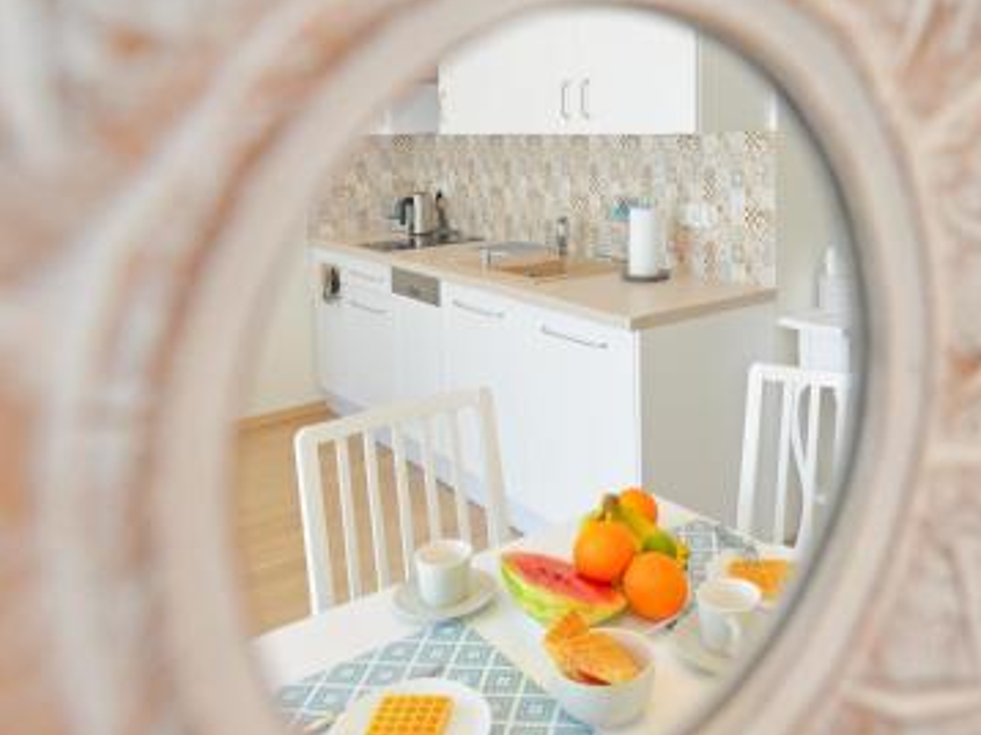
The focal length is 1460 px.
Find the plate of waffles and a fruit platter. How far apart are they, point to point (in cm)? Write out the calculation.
Plate of waffles: pixel (757, 569), depth ≈ 221.8 cm
Fruit platter: pixel (606, 569), depth ≈ 217.4 cm
Difference across the image ≈ 23.0 cm
Depth difference = 221.8 - 217.4 = 4.4 cm
Straight-line distance = √(difference across the image² + depth difference²) = √(23.0² + 4.4²) = 23.4 cm
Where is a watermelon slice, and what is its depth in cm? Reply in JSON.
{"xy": [557, 588], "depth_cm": 217.3}
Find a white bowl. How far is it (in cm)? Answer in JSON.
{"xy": [609, 695], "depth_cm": 184.5}
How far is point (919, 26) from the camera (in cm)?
115.2
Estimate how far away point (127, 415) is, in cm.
97.6
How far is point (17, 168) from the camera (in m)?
0.951
